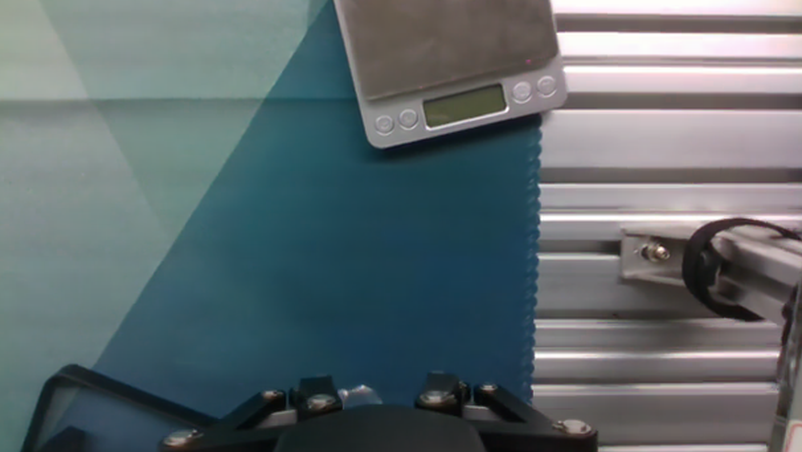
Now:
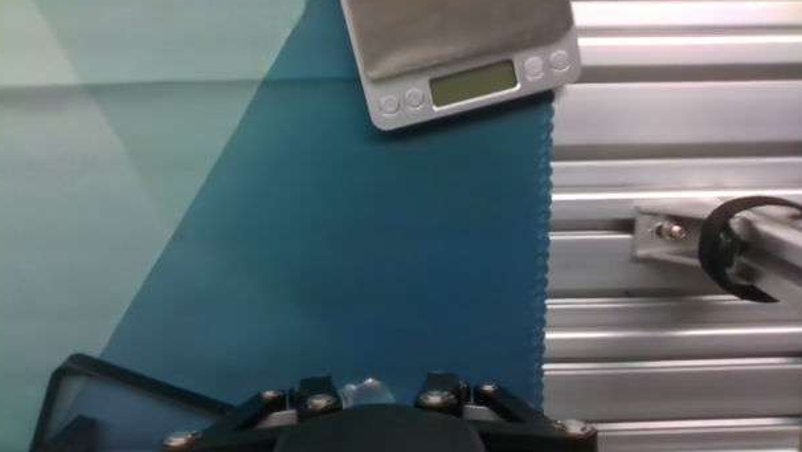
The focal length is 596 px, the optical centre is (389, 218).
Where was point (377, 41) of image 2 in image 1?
[374, 64]
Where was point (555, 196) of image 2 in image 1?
[543, 217]
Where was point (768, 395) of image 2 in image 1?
[757, 421]
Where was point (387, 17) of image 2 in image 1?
[383, 42]
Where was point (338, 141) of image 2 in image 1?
[334, 158]
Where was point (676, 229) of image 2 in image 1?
[661, 251]
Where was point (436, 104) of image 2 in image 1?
[428, 124]
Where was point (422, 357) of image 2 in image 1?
[413, 374]
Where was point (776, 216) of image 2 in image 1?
[757, 237]
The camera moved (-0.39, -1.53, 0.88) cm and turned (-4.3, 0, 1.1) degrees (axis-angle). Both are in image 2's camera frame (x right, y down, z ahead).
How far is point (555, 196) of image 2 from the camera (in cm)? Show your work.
In image 1: (543, 217)
Lens distortion: small
With the camera's turn undone = (543, 217) rotated by (4.3, 0, -1.1) degrees = (543, 169)
Disparity in y = 169 - 196 = -27 px
Pixels from centre = 169 - 218 = -49 px
Depth = (focal length * move down - pixels from centre * move ahead) / disparity = (596 * (-1.53) - (-49) * 0.88) / (-27) = (-911.88 - (-43.12)) / (-27) = -868.76 / (-27) = 32.2 cm
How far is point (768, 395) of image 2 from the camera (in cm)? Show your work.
In image 1: (757, 421)
Lens distortion: small
With the camera's turn undone = (757, 421) rotated by (4.3, 0, -1.1) degrees = (752, 365)
Disparity in y = 365 - 395 = -30 px
Pixels from centre = 365 - 218 = 147 px
Depth = (focal length * move down - pixels from centre * move ahead) / disparity = (596 * (-1.53) - 147 * 0.88) / (-30) = (-911.88 - 129.36) / (-30) = -1041.24 / (-30) = 34.7 cm
